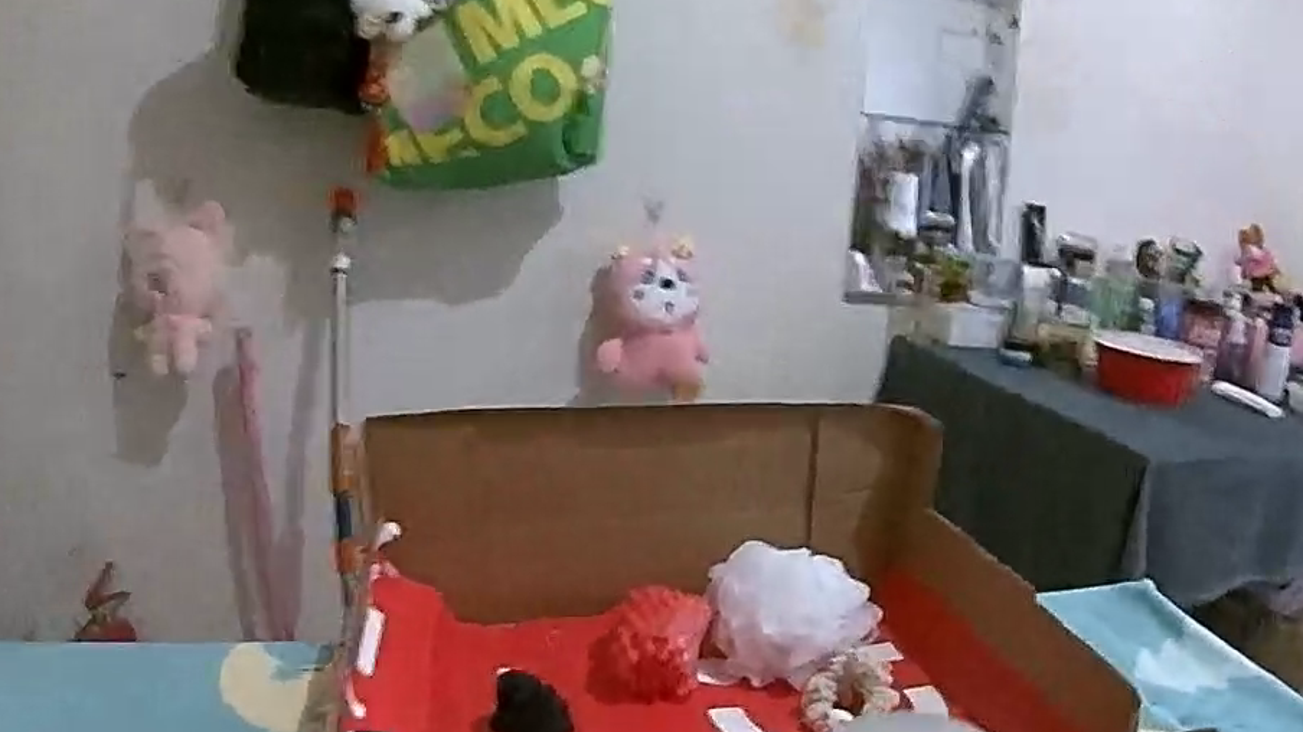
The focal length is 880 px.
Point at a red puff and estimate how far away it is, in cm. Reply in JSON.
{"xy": [653, 647], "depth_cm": 44.9}
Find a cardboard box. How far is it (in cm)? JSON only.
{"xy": [985, 582], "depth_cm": 50.8}
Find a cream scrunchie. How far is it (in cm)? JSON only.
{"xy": [848, 690], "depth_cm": 46.4}
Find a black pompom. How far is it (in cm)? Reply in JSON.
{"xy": [531, 712], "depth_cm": 40.5}
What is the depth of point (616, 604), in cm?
55.6
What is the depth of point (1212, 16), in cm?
149.0
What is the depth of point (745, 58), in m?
1.28
